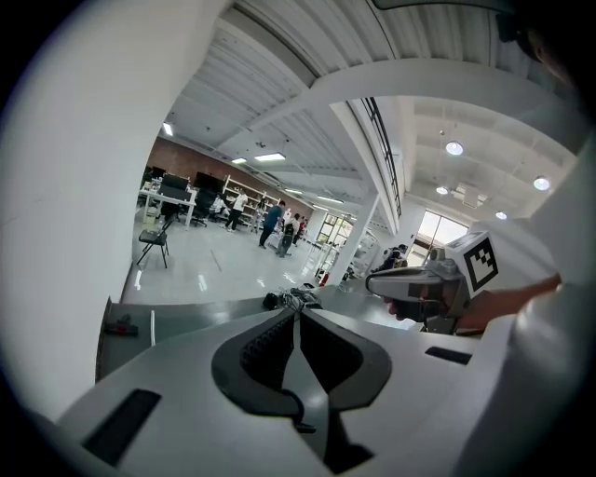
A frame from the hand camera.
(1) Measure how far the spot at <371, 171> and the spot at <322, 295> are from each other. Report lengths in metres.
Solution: That's roughly 2.464 metres.
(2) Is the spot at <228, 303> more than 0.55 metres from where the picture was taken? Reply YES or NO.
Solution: YES
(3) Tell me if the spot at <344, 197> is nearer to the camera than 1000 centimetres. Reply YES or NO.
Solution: YES
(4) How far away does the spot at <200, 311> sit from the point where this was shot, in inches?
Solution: 42.8 inches or so.
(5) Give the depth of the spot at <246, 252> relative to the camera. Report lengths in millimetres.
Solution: 3876 millimetres, roughly.
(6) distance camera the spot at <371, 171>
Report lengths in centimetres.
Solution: It's 227.4 centimetres away.
